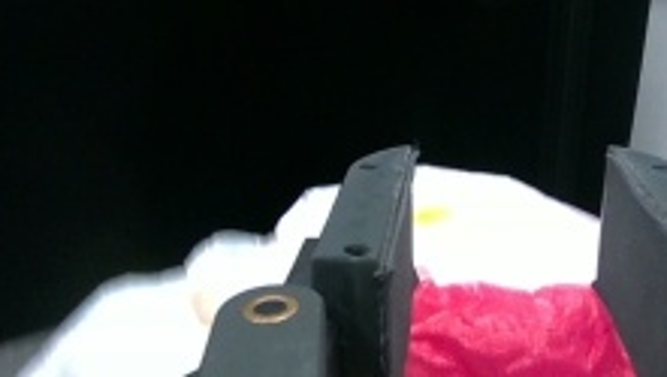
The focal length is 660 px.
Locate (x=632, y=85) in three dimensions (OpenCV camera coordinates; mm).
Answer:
(717, -247, 1473)

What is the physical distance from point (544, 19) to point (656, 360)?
162.0 centimetres

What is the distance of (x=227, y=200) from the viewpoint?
1.50 meters

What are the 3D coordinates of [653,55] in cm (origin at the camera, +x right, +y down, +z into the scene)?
(86.2, -35.9, 163.9)

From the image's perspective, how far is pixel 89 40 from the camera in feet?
4.17

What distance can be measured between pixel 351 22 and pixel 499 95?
47.1 centimetres

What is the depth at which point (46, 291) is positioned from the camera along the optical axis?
1414 mm

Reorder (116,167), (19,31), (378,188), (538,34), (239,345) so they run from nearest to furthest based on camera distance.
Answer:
(239,345) < (378,188) < (19,31) < (116,167) < (538,34)

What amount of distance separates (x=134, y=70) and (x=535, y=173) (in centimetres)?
101.5

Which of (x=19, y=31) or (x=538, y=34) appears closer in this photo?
(x=19, y=31)

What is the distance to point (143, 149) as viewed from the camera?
1384mm

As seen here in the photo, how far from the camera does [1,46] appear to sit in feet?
4.02

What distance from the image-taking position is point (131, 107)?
1.34m

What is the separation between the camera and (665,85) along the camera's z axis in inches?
64.12

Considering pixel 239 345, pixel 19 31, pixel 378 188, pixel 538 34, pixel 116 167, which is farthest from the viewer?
pixel 538 34

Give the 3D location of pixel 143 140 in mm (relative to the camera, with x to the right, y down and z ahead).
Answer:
(-364, -98, 1377)

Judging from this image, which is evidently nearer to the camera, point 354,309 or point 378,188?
point 354,309

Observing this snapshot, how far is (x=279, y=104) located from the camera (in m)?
1.47

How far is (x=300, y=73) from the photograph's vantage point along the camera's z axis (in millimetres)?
1459

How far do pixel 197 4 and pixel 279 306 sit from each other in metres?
1.32

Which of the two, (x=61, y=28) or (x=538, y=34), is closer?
(x=61, y=28)

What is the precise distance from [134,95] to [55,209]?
10.36 inches

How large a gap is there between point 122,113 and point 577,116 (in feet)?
3.43
